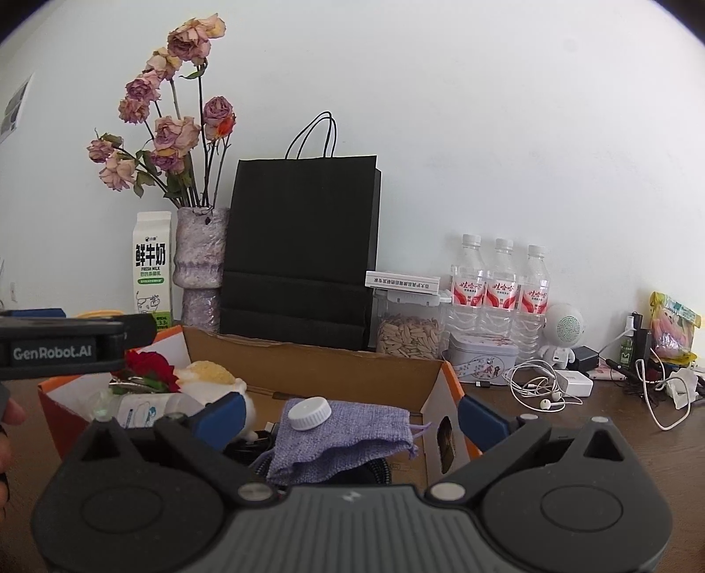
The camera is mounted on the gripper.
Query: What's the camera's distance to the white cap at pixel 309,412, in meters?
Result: 0.207 m
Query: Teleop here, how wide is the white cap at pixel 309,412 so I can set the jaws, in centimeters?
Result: 2.9 cm
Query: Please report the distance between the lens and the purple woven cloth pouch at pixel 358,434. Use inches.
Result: 6.8 in
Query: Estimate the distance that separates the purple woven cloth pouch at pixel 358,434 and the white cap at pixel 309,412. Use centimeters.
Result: 4.6 cm
